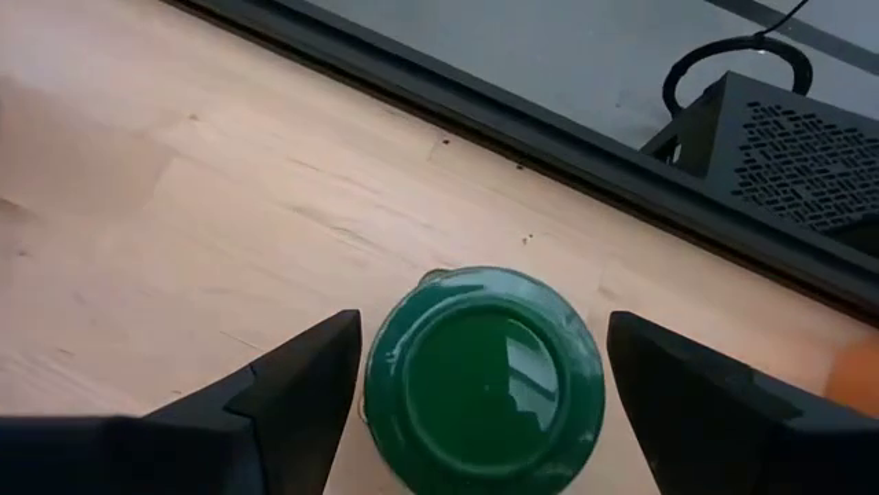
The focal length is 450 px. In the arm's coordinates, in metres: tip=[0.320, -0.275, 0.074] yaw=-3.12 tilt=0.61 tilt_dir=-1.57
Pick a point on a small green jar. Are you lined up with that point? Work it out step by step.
Small green jar: at (484, 378)
Spot straight below the gripper: (485, 325)
Offset right in the picture ≈ -0.003 m
Offset up in the picture ≈ -0.012 m
Picture right, in the arm's axes = (cos(yaw), sin(yaw)) = (cos(-3.12), sin(-3.12)) = (-1.000, -0.022)
Picture up, in the arm's axes = (-sin(yaw), cos(yaw)) = (0.022, -1.000)
Move = offset right × picture right + offset up × picture up = -0.003 × (-1.000, -0.022) + (-0.012) × (0.022, -1.000) = (0.003, 0.012) m
Target = tip + move = (0.320, -0.275) + (0.003, 0.012) = (0.323, -0.263) m
Length of the move = √(0.003² + 0.012²) = 0.012 m
Lined up (within 0.02 m)? 0.012 < 0.02, so yes
